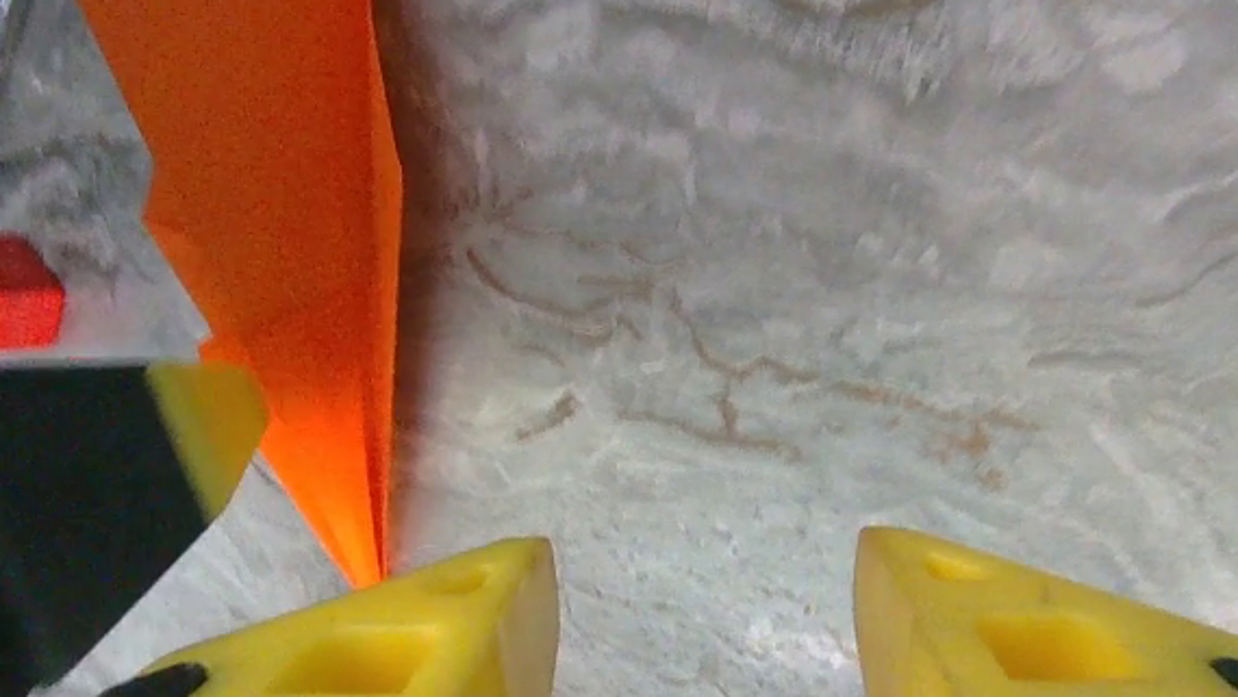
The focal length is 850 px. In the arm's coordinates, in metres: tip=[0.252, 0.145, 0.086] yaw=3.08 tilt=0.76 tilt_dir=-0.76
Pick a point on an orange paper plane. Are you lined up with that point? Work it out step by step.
Orange paper plane: at (233, 33)
Spot straight below the gripper: (945, 452)
Offset right in the picture ≈ -0.173 m
Offset up in the picture ≈ 0.100 m
Picture right, in the arm's axes = (cos(yaw), sin(yaw)) = (cos(3.08), sin(3.08)) = (-0.998, 0.062)
Picture up, in the arm's axes = (-sin(yaw), cos(yaw)) = (-0.062, -0.998)
Move = offset right × picture right + offset up × picture up = -0.173 × (-0.998, 0.062) + 0.100 × (-0.062, -0.998) = (0.166, -0.111) m
New position = tip + move = (0.252, 0.145) + (0.166, -0.111) = (0.418, 0.034) m
Length of the move = √(0.166² + (-0.111)²) = 0.200 m
Lined up (within 0.02 m)? 0.200 ≥ 0.02, so no
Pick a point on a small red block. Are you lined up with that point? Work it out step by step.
Small red block: at (31, 289)
Spot straight below the gripper: (945, 452)
Offset right in the picture ≈ -0.400 m
Offset up in the picture ≈ 0.031 m
Picture right, in the arm's axes = (cos(yaw), sin(yaw)) = (cos(3.08), sin(3.08)) = (-0.998, 0.062)
Picture up, in the arm's axes = (-sin(yaw), cos(yaw)) = (-0.062, -0.998)
Move = offset right × picture right + offset up × picture up = -0.400 × (-0.998, 0.062) + 0.031 × (-0.062, -0.998) = (0.397, -0.056) m
New position = tip + move = (0.252, 0.145) + (0.397, -0.056) = (0.649, 0.089) m
Length of the move = √(0.397² + (-0.056)²) = 0.401 m
Lined up (within 0.02 m)? 0.401 ≥ 0.02, so no
